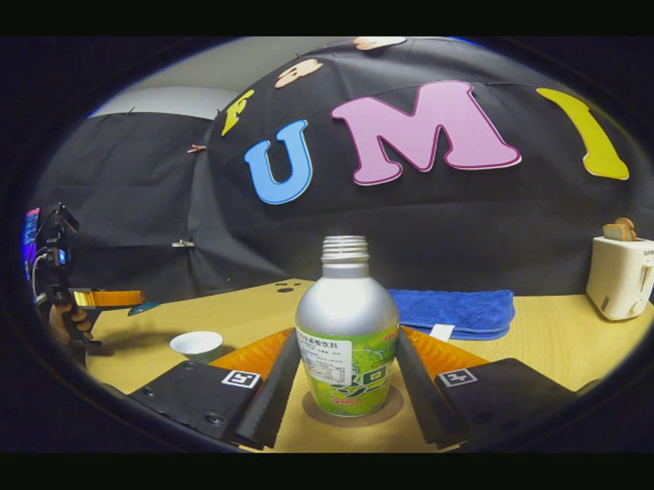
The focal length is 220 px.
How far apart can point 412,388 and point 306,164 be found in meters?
0.60

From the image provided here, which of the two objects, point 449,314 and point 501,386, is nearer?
point 501,386

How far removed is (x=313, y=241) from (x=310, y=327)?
528mm

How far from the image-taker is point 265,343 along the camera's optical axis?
0.366ft

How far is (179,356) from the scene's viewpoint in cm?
22.1

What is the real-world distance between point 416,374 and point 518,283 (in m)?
0.43

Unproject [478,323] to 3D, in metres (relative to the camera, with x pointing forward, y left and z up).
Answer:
(0.223, -0.201, -0.120)

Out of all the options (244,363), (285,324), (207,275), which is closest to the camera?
(244,363)

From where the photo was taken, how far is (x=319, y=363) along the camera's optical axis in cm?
10.4

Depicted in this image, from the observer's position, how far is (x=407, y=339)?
0.11m

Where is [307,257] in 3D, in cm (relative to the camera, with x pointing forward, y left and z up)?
(65.4, 5.9, -4.3)

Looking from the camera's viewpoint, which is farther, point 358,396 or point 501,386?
point 358,396

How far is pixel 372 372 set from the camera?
101 mm

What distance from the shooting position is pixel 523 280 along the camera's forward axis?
30.8 centimetres

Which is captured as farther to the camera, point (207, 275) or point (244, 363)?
point (207, 275)

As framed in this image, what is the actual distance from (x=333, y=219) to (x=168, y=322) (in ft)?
1.75

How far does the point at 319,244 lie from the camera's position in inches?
24.27

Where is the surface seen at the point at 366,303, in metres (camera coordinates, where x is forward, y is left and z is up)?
(0.101, -0.019, -0.032)

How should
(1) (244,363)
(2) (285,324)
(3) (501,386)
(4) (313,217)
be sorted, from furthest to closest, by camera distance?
(4) (313,217)
(2) (285,324)
(1) (244,363)
(3) (501,386)

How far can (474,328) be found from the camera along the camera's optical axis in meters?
0.22

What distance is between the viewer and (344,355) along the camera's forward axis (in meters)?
0.10

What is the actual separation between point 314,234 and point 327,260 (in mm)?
509
